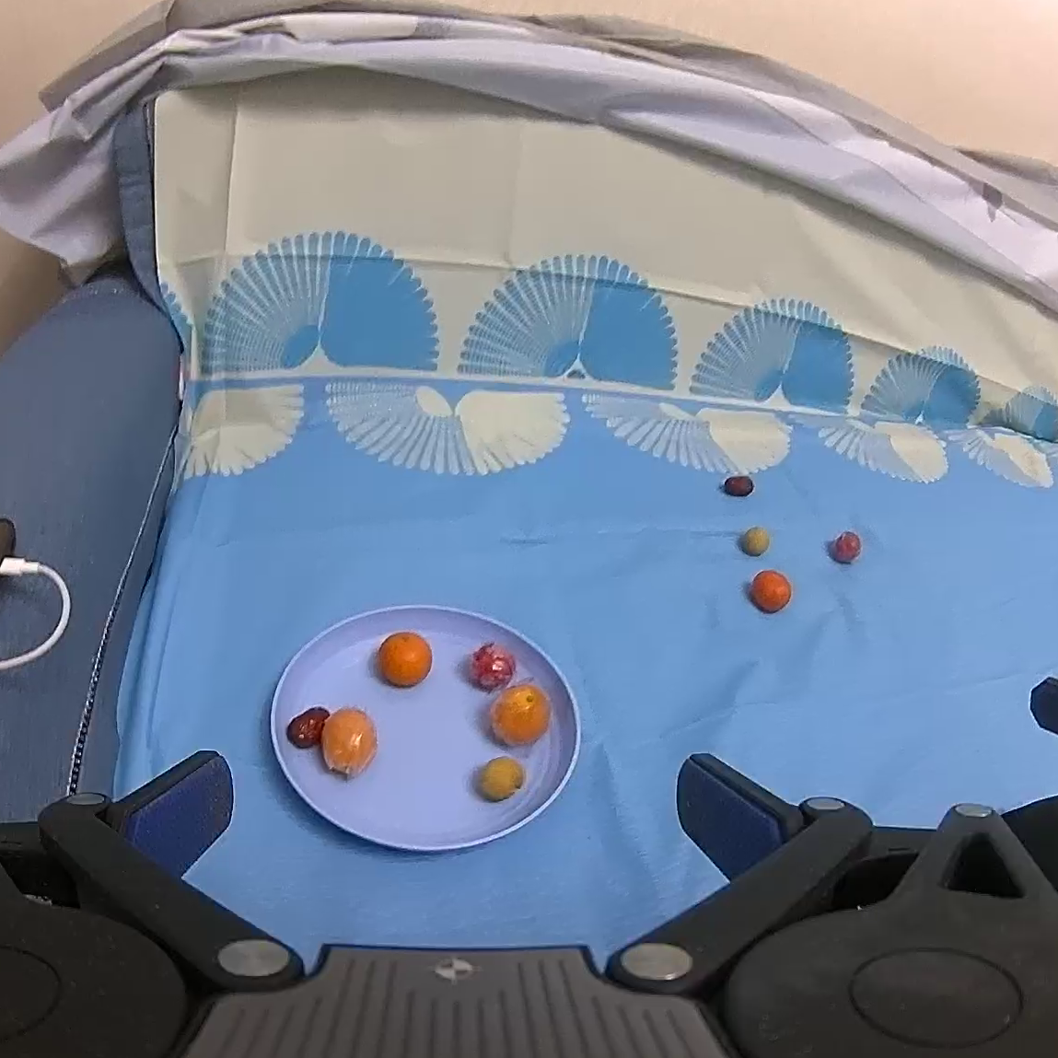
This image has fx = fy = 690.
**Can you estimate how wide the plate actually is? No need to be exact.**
about 20cm

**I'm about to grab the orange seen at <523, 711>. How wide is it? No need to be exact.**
about 4cm

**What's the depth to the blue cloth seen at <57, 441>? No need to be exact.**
about 44cm

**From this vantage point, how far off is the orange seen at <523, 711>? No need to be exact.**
about 43cm

